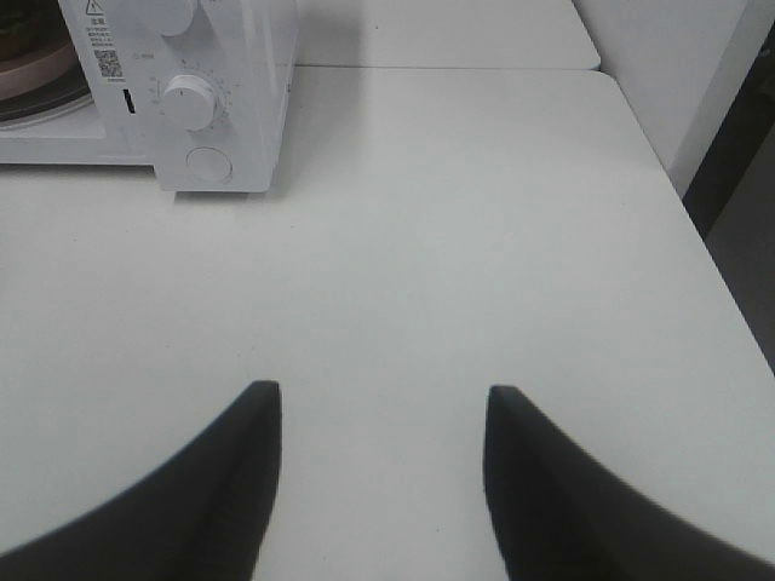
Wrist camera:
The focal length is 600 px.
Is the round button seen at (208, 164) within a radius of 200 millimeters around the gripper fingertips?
no
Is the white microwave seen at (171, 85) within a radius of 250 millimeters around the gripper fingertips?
no
